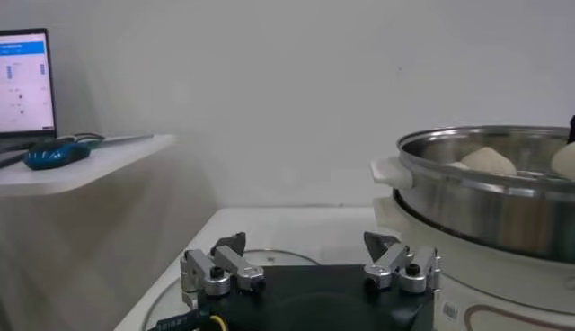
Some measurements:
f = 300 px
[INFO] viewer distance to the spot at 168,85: 71.4cm
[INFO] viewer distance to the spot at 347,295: 14.5cm
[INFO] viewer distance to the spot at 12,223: 87.8cm
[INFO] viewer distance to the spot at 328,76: 66.8cm
